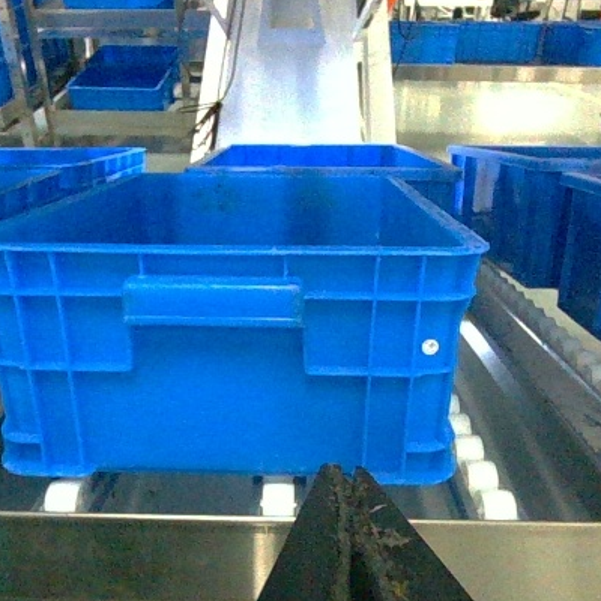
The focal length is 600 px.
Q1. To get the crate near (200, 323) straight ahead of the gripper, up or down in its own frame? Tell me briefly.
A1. Go down.

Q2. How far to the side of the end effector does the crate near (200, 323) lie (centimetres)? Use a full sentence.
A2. Relative to the jaws, the side-to-side position of the crate near (200, 323) is 6.0 centimetres to the left.

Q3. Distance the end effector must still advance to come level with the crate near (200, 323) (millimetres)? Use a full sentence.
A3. Counting only the direction the gripper points, the crate near (200, 323) is ahead of the jaw tips by 232 millimetres.

